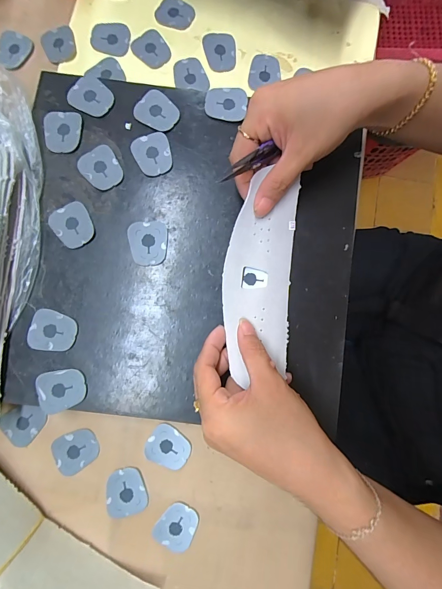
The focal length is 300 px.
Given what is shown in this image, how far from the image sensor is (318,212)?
27.8cm

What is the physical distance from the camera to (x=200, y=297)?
10.44 inches

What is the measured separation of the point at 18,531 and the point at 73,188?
285 mm

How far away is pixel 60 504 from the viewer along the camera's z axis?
0.875ft

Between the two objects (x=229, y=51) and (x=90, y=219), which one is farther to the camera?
(x=229, y=51)

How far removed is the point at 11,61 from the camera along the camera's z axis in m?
0.31

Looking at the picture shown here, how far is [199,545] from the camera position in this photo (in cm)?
26.3

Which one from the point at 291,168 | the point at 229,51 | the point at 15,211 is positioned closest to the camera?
the point at 291,168

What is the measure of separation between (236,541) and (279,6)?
1.718 ft

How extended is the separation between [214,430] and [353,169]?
256 mm

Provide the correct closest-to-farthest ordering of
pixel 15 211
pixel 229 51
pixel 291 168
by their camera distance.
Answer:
1. pixel 291 168
2. pixel 15 211
3. pixel 229 51

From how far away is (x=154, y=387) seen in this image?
255 mm

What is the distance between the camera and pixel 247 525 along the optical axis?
266 mm

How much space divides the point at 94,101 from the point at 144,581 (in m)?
0.42

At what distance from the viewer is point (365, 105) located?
20.7 cm

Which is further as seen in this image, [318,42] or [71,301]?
[318,42]

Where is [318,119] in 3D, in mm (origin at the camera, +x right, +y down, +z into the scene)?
(68, -122, 212)

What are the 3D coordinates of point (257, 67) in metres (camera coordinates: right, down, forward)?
(0.038, -0.231, 0.310)

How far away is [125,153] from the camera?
0.28 m

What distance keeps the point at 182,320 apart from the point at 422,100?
0.824ft

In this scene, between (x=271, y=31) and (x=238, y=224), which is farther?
(x=271, y=31)

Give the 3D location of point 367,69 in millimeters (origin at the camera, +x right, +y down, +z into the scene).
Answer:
(102, -156, 211)

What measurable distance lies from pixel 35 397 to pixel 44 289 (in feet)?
0.30
